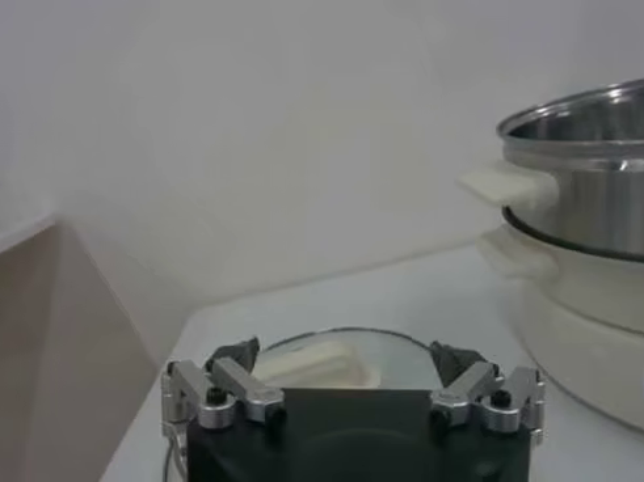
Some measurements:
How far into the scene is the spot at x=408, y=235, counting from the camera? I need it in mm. 667 millimeters.
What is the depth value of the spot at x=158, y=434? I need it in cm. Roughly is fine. It's roughly 44 centimeters from the lens.
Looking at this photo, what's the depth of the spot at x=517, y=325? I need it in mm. Somewhere near 459 millimeters.
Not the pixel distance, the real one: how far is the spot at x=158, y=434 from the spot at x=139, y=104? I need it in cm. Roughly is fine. Looks like 44 centimeters.
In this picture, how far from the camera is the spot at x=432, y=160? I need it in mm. Approximately 628 millimeters.
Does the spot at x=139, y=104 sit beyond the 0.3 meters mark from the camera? Yes.
